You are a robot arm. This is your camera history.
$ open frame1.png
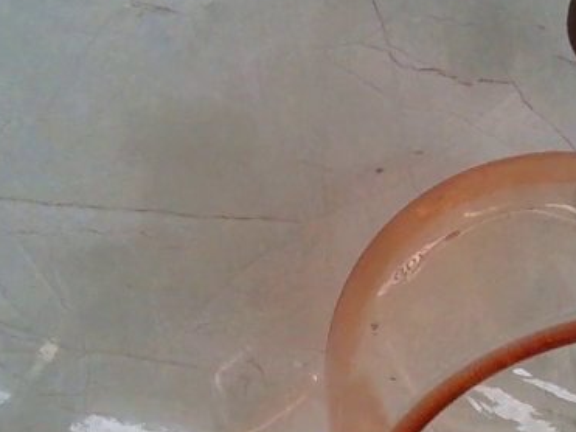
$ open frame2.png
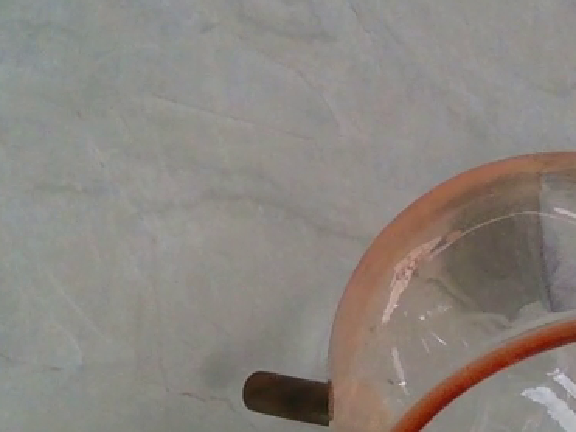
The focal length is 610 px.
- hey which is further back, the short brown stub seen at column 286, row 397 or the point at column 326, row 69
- the point at column 326, row 69
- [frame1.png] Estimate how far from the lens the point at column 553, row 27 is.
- 16.6 centimeters
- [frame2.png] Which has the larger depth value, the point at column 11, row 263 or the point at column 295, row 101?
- the point at column 295, row 101
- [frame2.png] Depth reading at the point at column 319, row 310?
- 38.2 centimeters
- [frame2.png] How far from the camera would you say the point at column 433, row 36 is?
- 43.6 centimeters
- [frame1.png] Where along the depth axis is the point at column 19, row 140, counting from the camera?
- 15.0 centimeters
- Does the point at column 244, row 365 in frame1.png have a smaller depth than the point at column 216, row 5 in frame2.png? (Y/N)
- Y
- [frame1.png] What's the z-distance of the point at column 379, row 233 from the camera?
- 16.4 centimeters
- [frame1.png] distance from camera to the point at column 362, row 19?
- 15.8 centimeters
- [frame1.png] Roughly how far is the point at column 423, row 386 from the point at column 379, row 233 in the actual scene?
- 4.2 centimeters
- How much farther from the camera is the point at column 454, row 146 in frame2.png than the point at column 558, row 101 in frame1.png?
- 27.1 centimeters
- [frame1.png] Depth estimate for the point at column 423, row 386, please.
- 15.6 centimeters
